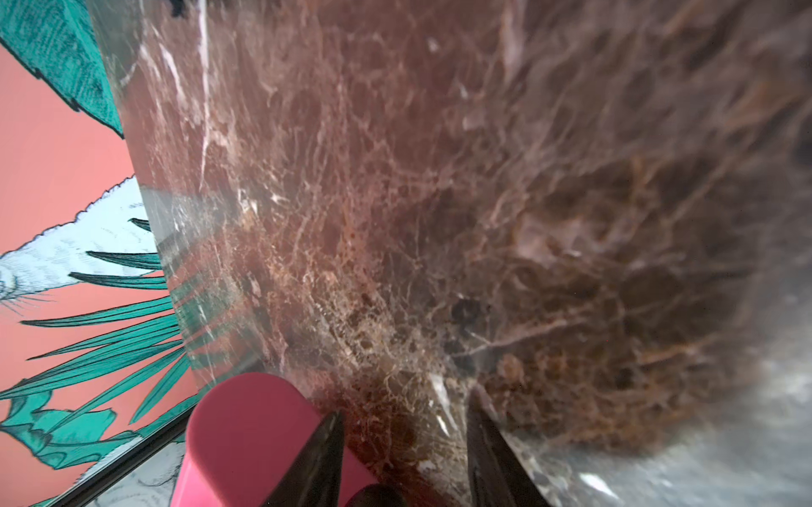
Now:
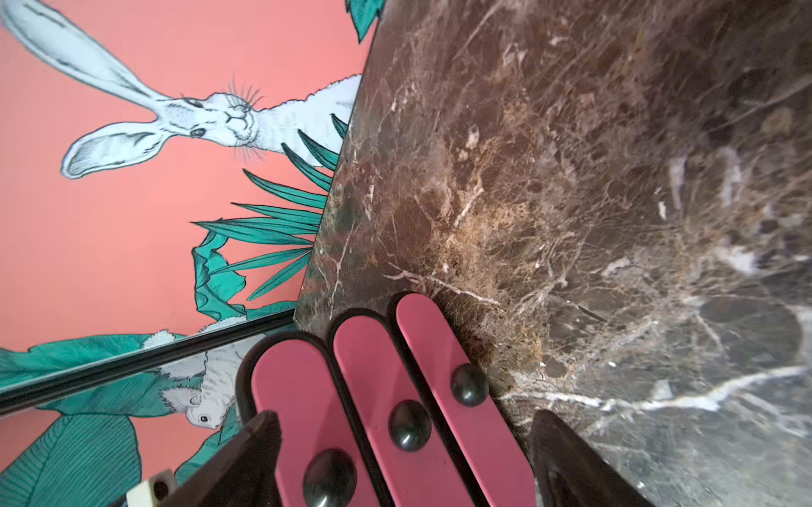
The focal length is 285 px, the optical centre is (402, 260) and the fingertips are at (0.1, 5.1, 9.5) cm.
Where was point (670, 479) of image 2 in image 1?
out of view
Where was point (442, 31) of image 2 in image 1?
[175, 152]
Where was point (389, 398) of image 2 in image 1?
out of view
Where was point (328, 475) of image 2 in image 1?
out of view
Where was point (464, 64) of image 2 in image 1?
[211, 199]
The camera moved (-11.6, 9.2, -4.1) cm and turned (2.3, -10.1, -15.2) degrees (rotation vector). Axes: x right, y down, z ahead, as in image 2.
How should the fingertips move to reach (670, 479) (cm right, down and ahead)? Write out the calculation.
Same point in image 1: out of view, so can't triangulate
Depth by eye ≈ 16.2 cm
Right of the camera ≈ 15.4 cm
Down from the camera ≈ 11.7 cm
From the fingertips = (right, down, depth) - fingertips = (15.4, 11.7, 16.2) - (0.1, 5.1, 9.5) = (15.3, 6.6, 6.7) cm
If I closed now, would that point be between the fingertips? no
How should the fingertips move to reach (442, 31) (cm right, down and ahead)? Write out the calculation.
Same point in image 1: (175, 152)
Lens distortion: small
Corrected for the turn = (175, 152) rotated by (-2.3, 10.1, 15.2) degrees = (279, 132)
Shift in x = 279 - 442 = -163 px
Pixels from centre = 279 - 402 = -123 px
Depth = (focal length × move right - pixels from centre × move ahead) / shift = (285 × (-11.6) - (-123) × (-4.1)) / (-163) = (-3306 - 504.3) / (-163) = -3810.3 / (-163) = 23.4 cm
Right of the camera ≈ 3.3 cm
Down from the camera ≈ -17.6 cm
From the fingertips = (right, down, depth) - fingertips = (3.3, -17.6, 23.4) - (0.1, 5.1, 9.5) = (3.2, -22.7, 13.9) cm
If I closed now, would that point be between the fingertips? no
